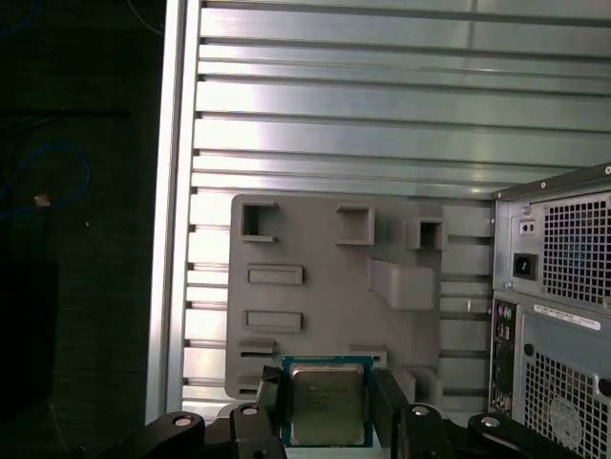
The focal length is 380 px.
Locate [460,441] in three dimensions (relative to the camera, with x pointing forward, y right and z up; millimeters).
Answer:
(105, 43, -58)

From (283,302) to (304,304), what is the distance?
0.021 m

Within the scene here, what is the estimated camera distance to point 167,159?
394 millimetres

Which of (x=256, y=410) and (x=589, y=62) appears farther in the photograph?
(x=589, y=62)

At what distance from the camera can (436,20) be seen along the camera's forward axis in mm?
399

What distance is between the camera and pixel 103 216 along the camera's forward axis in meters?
1.235

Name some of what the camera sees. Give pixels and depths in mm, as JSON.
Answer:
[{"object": "cpu", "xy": [326, 414], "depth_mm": 149}]

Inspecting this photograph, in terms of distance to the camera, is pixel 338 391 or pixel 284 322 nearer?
pixel 338 391

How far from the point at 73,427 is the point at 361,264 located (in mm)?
1309

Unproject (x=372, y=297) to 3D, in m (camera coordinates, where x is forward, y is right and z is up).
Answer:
(0.387, 0.068, -0.065)

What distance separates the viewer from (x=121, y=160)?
4.065 ft

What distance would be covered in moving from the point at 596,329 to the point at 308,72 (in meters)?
0.338

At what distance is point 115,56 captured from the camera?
1.242 metres

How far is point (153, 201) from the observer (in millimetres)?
1237

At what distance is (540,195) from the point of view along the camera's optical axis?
0.334m

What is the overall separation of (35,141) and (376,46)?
1.285 m

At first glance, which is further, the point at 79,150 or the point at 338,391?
the point at 79,150

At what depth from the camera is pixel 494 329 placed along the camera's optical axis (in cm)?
37.8
